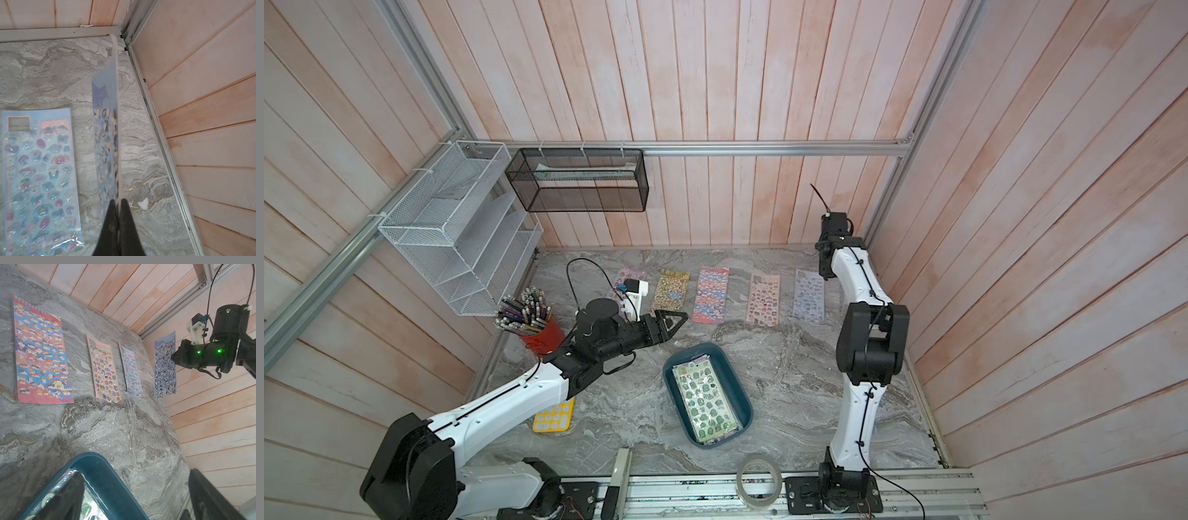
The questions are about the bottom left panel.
With 800 millimetres more along my pointing direction, would I still be short of the blue sticker sheet at pixel 165,367? Return a boolean.
Answer:
False
I need to line up with the blue sticker sheet at pixel 165,367. How far sideways, in mm?
Answer:
right by 92
